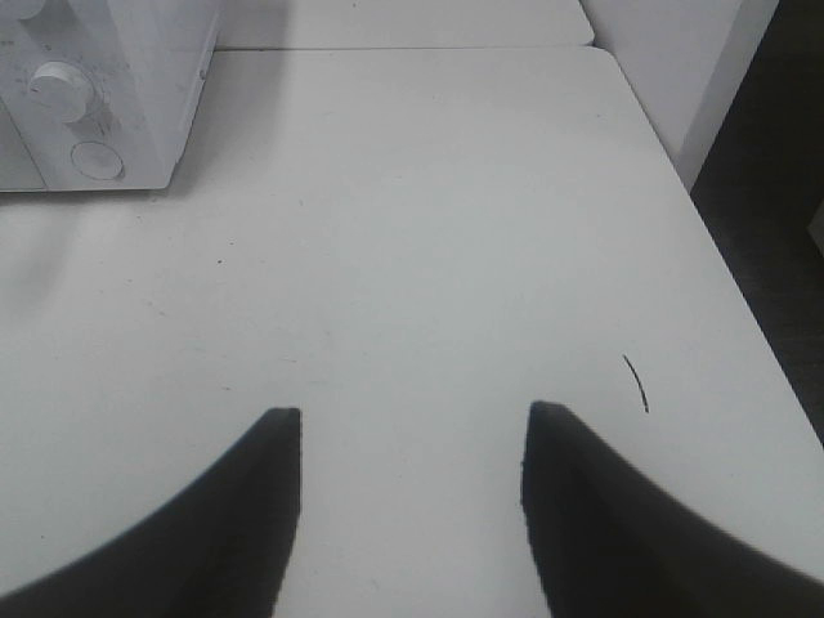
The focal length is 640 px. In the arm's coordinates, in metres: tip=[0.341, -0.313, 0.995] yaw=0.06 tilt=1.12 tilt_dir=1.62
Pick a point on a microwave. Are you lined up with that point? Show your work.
Microwave: at (101, 76)
Where the gripper would land if lowered vertically: below the picture
Offset right in the picture ≈ -0.195 m
Offset up in the picture ≈ 0.334 m
Picture right, in the arm's axes = (cos(yaw), sin(yaw)) = (cos(0.06), sin(0.06)) = (0.998, 0.060)
Picture up, in the arm's axes = (-sin(yaw), cos(yaw)) = (-0.060, 0.998)
Move = offset right * picture right + offset up * picture up = -0.195 * (0.998, 0.060) + 0.334 * (-0.060, 0.998) = (-0.215, 0.322) m
Goal = tip + move = (0.341, -0.313) + (-0.215, 0.322) = (0.126, 0.009) m
Distance to move = sqrt((-0.215)^2 + 0.322^2) = 0.387 m
Lined up (within 0.02 m)? 0.387 >= 0.02, so no
